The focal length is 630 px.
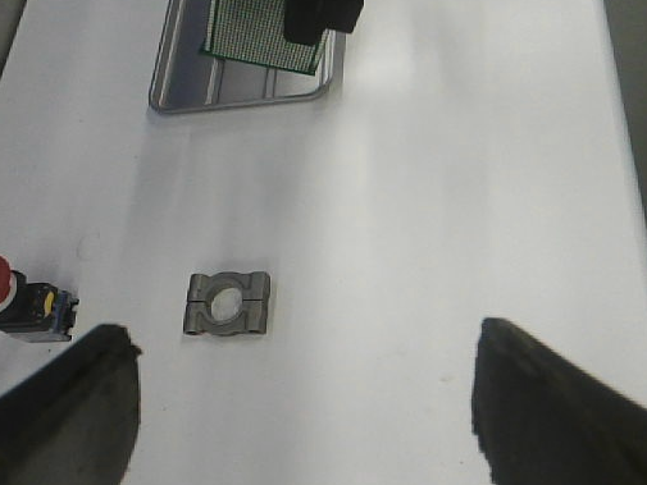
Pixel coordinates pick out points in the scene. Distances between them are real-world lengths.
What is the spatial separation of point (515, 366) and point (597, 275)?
0.288 metres

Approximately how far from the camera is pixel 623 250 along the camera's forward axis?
36.1cm

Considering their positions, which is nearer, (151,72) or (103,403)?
(103,403)

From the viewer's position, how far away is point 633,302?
13.74 inches

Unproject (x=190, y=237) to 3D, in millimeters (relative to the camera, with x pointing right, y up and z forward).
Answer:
(-91, 3, 426)

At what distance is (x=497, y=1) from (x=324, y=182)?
18.1cm

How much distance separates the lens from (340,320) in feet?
1.249

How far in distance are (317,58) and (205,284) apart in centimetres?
17.4

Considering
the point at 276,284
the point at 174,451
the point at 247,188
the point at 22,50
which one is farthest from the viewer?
the point at 22,50

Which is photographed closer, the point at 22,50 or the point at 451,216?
the point at 451,216

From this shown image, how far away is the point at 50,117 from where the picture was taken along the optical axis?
49.9 centimetres

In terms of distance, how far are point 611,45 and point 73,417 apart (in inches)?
16.82

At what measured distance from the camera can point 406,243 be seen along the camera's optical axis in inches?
15.40

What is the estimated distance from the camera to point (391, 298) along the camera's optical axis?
0.379 m

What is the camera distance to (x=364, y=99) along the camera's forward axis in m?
0.442

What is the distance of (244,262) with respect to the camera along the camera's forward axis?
410 millimetres

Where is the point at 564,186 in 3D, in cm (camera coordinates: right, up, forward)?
(14.3, 3.4, 38.4)

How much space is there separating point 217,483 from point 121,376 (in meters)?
0.276

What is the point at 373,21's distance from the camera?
469 millimetres

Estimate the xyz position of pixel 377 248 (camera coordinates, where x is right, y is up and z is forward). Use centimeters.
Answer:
(3.3, -0.4, 39.4)

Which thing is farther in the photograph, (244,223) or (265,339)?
(244,223)

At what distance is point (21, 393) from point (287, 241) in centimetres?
32.5

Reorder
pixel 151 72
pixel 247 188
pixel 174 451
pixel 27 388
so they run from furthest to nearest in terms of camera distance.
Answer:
pixel 151 72, pixel 247 188, pixel 174 451, pixel 27 388
